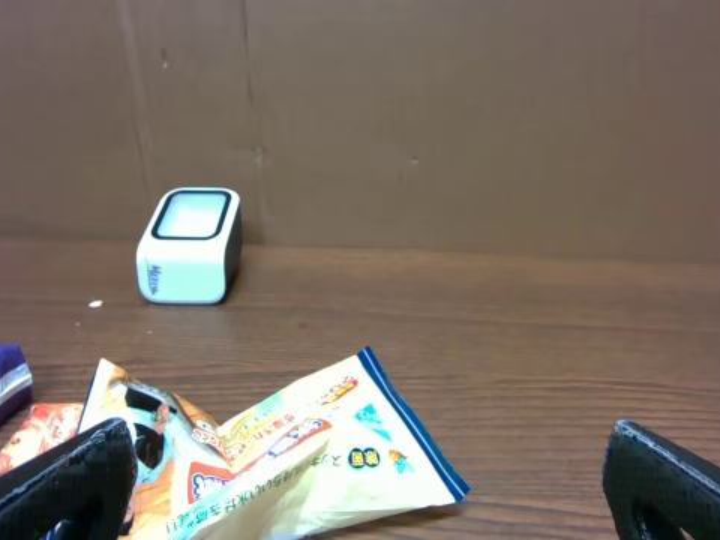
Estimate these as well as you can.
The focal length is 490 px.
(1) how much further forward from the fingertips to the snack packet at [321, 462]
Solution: 128 mm.
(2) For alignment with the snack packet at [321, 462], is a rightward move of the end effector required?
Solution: Nope.
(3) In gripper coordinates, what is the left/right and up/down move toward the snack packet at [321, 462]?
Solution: 25 mm left, then 139 mm down.
